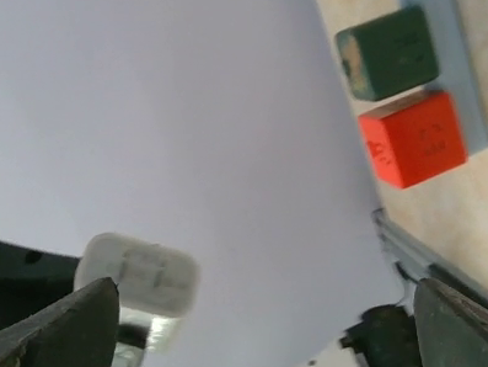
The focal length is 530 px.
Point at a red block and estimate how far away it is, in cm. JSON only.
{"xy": [409, 128], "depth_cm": 40.5}
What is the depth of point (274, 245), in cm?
87.1
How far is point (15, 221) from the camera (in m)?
0.786
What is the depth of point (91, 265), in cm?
18.2
